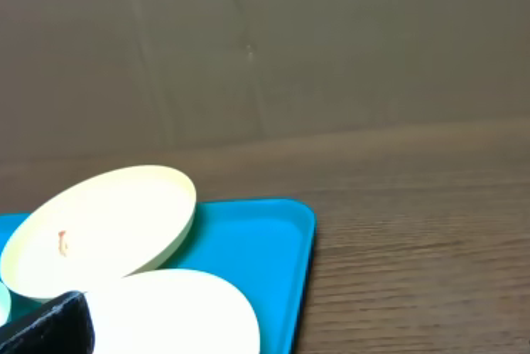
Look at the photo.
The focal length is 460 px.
Which way should I slide the picture under the crop box to centre the plate located at (104,233), right or left?
a) left
b) right
b) right
To hide the plate located at (104,233), which half of the photo should you cover, the right or left?
a) left
b) right
a) left
